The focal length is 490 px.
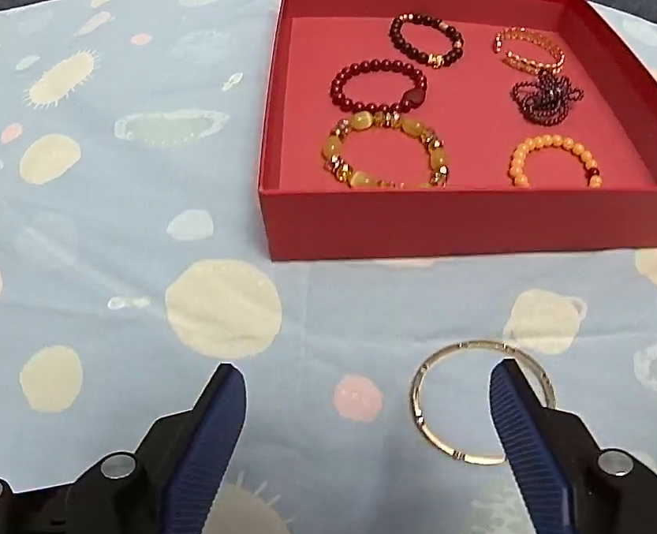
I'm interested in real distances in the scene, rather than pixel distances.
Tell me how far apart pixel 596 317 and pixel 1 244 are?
31.7 centimetres

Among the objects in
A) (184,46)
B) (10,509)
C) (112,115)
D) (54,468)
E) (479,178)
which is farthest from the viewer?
(184,46)

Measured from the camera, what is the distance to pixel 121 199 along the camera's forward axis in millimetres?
248

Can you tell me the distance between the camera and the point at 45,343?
0.20 m

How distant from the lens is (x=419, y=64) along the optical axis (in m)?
0.32

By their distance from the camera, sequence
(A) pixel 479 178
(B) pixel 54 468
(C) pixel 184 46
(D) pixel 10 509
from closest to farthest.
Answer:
(D) pixel 10 509, (B) pixel 54 468, (A) pixel 479 178, (C) pixel 184 46

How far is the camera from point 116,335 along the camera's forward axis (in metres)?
0.20

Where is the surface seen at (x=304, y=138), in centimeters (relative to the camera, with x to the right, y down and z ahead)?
(-1.4, -7.3, 27.2)

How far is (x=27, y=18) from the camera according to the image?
0.39 m

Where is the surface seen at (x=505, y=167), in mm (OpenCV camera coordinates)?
(101, -57, 261)

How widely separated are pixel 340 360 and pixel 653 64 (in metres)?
0.40

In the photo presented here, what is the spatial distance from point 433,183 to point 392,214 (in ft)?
0.21

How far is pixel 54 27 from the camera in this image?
370mm

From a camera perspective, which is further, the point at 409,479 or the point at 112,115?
the point at 112,115

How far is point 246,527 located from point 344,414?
2.35 inches

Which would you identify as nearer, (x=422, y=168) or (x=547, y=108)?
(x=422, y=168)

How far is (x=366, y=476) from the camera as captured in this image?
0.568 ft

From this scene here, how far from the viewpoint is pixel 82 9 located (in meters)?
0.38

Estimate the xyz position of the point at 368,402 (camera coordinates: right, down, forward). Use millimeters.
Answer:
(16, 55, 190)

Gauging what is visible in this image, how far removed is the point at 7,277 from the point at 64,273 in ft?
0.12

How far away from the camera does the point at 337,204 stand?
19.2 cm

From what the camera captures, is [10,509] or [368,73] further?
[368,73]
